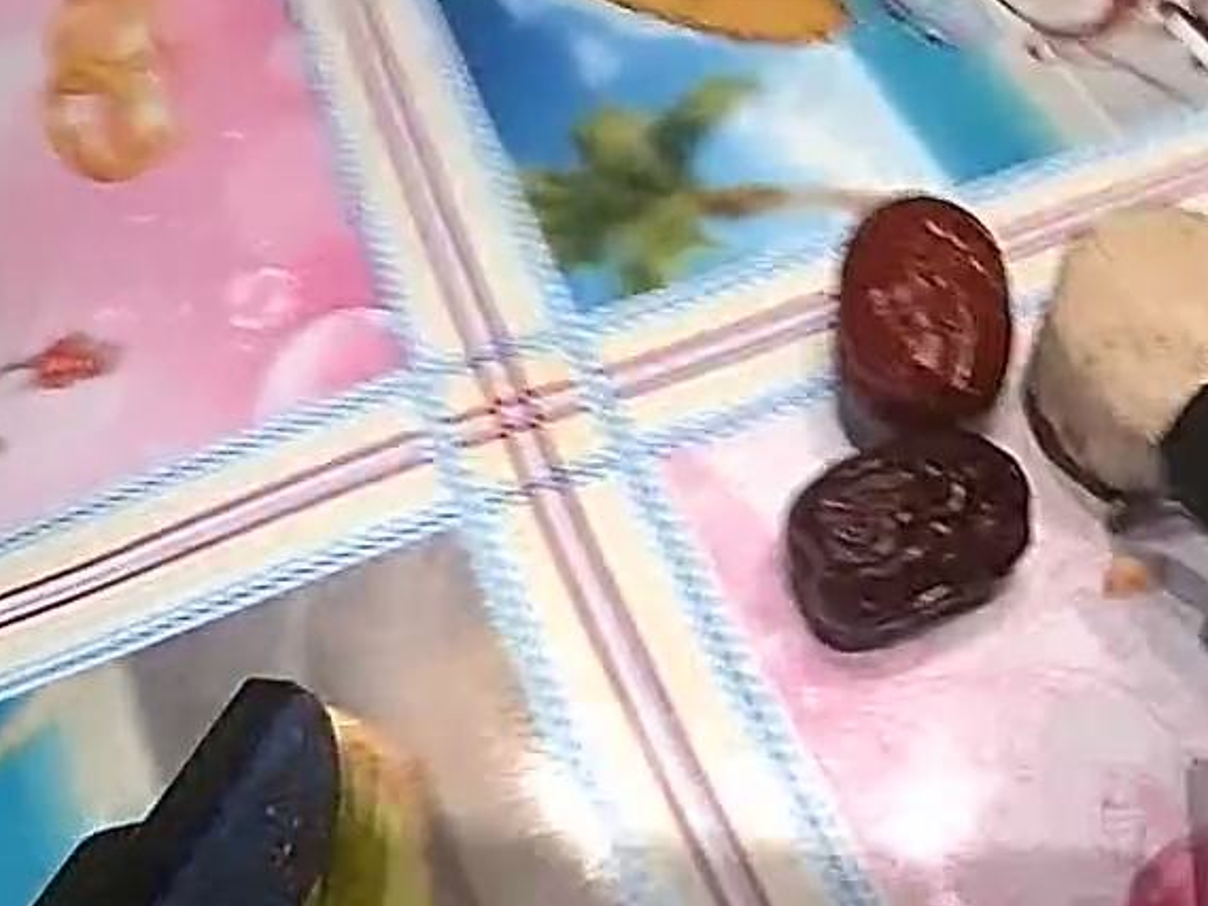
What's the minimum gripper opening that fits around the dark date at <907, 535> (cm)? I'd put it at 2.8 centimeters.
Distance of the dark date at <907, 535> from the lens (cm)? Approximately 13.3 centimeters.
